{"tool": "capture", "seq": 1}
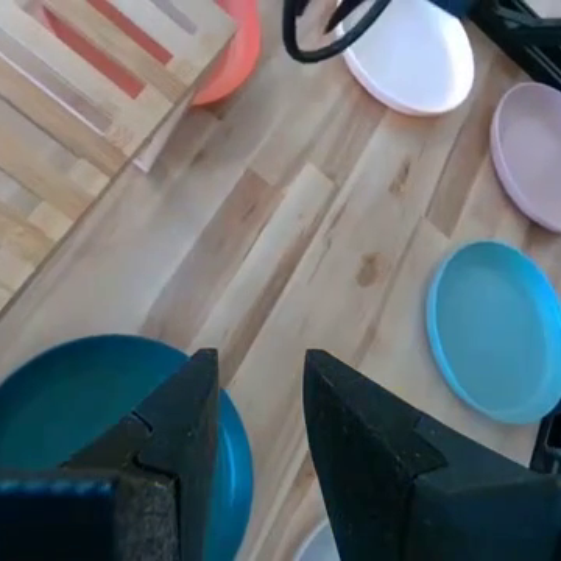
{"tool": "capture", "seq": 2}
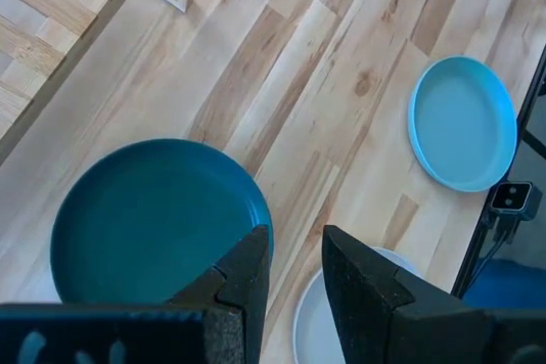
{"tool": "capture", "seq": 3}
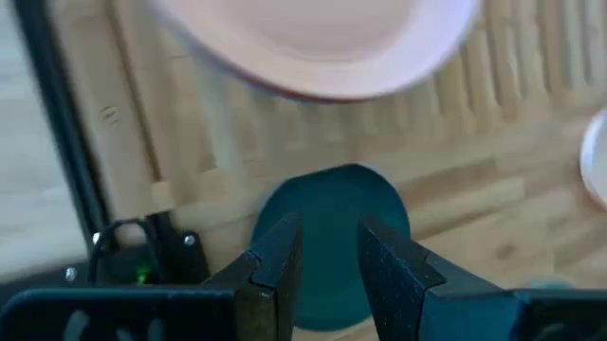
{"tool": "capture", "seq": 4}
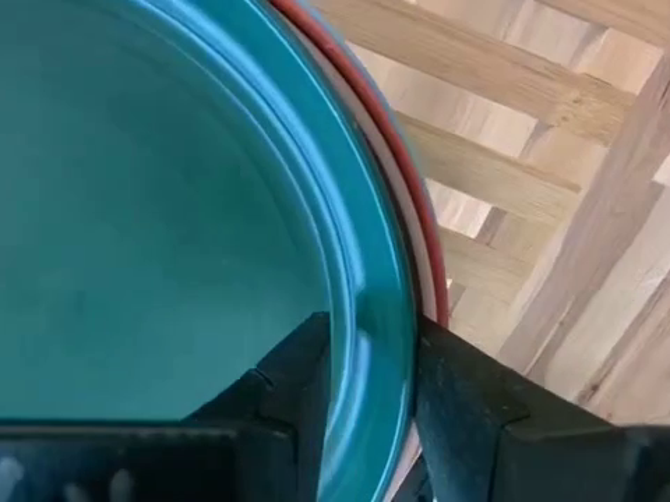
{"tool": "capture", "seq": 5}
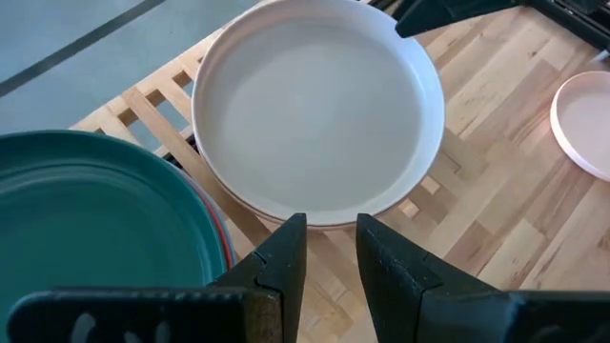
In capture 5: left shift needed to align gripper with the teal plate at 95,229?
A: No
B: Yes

B: Yes

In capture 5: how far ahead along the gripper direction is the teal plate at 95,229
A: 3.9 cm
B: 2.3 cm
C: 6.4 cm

C: 6.4 cm

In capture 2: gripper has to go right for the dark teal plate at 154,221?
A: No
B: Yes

A: No

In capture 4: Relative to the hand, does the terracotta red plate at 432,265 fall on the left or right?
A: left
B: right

B: right

